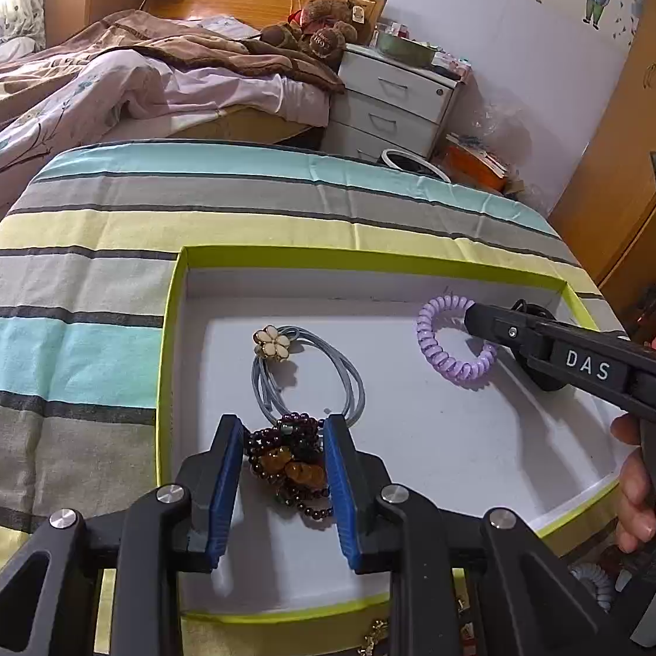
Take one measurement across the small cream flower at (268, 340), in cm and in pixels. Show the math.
True size ≈ 1.6 cm
Endpoints: (253, 337), (288, 346)
Apparent size = sqrt((288 - 253)^2 + (346 - 337)^2) = 36 px
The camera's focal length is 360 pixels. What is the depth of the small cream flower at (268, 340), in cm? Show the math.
Depth = focal length * true size / apparent size = 360 * 1.6 / 36 = 16.0 cm
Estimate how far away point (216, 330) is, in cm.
17.2
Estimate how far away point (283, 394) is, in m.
0.156
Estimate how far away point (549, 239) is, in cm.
34.3
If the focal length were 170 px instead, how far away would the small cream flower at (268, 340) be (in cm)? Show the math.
Depth = focal length * true size / apparent size = 170 * 1.6 / 36 = 7.6 cm
